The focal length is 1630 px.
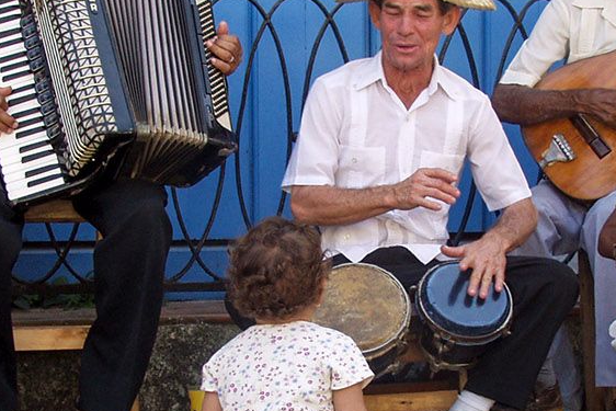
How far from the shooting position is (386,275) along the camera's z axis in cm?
417

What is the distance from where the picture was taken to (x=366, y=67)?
4646 millimetres

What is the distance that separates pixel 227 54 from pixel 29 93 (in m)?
0.56

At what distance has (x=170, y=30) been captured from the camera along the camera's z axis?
4446 mm

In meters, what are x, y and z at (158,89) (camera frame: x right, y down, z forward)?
(-0.40, -0.31, 4.34)

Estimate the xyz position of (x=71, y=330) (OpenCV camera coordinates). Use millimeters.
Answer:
(-657, 347, 4537)

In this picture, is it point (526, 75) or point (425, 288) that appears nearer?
point (425, 288)

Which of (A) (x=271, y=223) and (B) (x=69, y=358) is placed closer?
(A) (x=271, y=223)

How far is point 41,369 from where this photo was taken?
4818mm

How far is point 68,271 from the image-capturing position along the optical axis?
17.1ft

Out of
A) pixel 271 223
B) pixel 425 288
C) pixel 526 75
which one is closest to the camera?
pixel 271 223

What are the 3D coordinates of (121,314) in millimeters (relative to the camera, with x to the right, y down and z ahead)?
(-499, 290, 4354)

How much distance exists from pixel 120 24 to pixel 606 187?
1554 mm

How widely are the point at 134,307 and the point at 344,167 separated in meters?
0.72

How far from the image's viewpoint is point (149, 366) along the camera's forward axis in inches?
195

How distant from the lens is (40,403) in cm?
483

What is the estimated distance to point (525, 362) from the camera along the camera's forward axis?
4.36 m

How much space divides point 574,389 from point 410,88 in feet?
3.84

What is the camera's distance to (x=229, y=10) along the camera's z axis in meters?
5.35

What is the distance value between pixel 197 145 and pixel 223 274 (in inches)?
40.1

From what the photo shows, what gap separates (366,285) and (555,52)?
1.29 metres

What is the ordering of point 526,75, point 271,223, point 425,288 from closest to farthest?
point 271,223
point 425,288
point 526,75
